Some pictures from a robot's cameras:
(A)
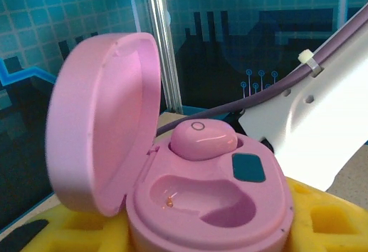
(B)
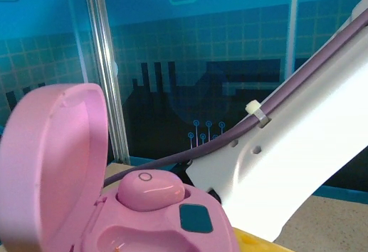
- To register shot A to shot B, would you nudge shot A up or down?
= down
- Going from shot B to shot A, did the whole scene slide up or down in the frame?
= up
